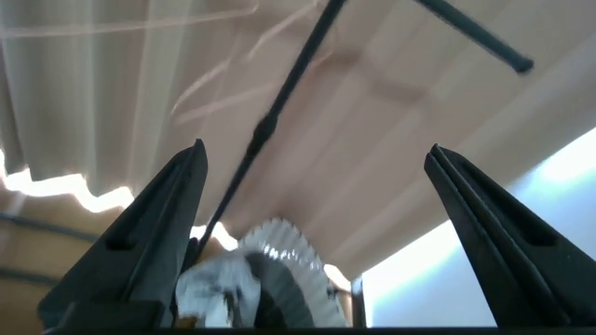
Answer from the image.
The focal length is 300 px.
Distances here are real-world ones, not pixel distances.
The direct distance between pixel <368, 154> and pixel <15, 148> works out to 1135 millimeters.
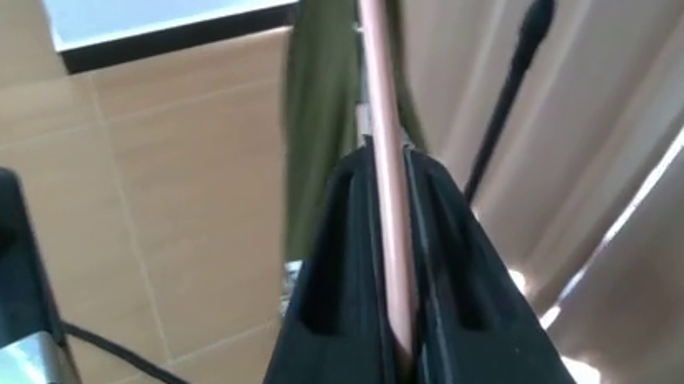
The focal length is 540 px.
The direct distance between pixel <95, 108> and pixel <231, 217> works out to 625 millimeters.
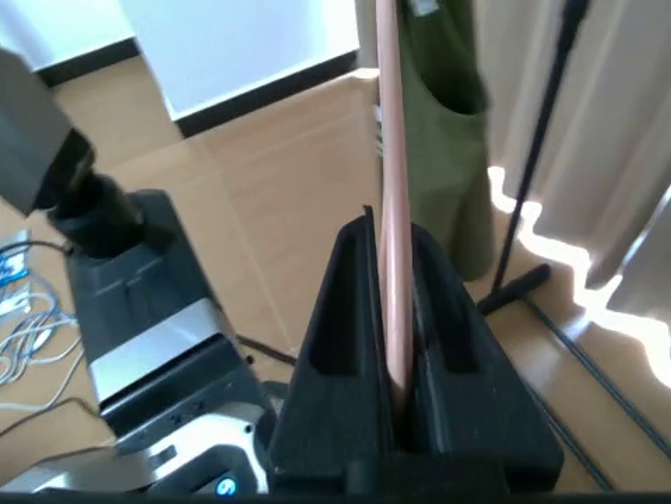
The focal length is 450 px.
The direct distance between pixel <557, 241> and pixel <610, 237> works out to 176 millimeters.
